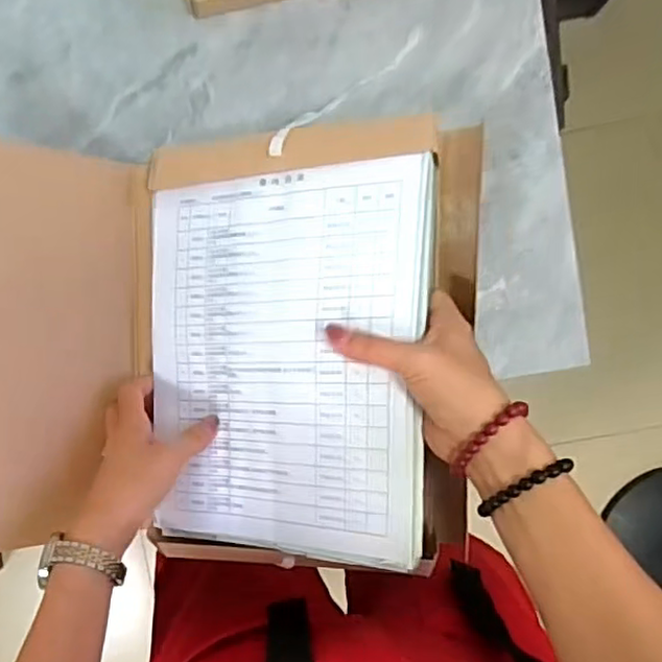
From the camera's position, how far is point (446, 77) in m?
0.592

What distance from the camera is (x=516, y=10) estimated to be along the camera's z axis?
0.605 meters

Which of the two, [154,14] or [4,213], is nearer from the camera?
[4,213]

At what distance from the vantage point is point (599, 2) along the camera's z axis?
140.2 centimetres

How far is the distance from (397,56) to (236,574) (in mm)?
510

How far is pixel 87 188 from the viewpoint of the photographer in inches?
21.17

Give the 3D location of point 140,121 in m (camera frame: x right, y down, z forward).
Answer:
(-0.164, -0.174, 0.576)

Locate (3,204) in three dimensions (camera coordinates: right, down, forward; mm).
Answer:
(-249, -95, 493)

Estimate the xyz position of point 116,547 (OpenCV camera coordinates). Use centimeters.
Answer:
(-14.5, 14.6, 41.8)

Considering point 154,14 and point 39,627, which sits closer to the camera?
point 39,627

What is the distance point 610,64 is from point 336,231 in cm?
119.5

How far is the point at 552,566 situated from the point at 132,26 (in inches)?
20.34

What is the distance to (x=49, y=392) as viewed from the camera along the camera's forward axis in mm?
517

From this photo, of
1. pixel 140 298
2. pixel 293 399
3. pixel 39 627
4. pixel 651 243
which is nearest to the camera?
pixel 39 627

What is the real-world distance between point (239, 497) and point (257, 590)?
18.6 centimetres

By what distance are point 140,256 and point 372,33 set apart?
26.0cm

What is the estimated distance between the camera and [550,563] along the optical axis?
37.9cm

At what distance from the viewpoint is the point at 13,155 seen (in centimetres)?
49.8

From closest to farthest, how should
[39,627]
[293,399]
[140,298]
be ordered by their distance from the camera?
[39,627] → [293,399] → [140,298]

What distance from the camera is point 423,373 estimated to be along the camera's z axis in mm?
423

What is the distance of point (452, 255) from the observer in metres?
0.522

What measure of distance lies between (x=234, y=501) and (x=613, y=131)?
4.206 ft

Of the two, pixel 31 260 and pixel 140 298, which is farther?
pixel 140 298
